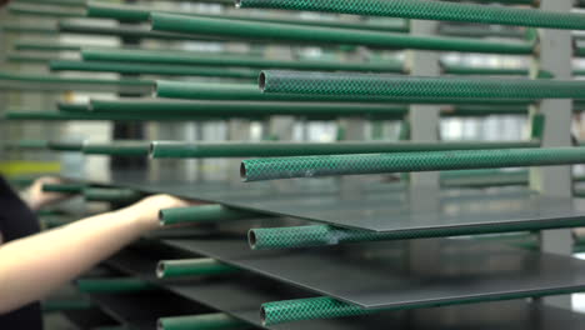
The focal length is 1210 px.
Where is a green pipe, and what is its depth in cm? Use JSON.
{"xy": [309, 149], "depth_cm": 186.1}
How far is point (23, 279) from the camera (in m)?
1.79
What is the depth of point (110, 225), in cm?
184.2
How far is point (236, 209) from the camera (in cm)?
179.3
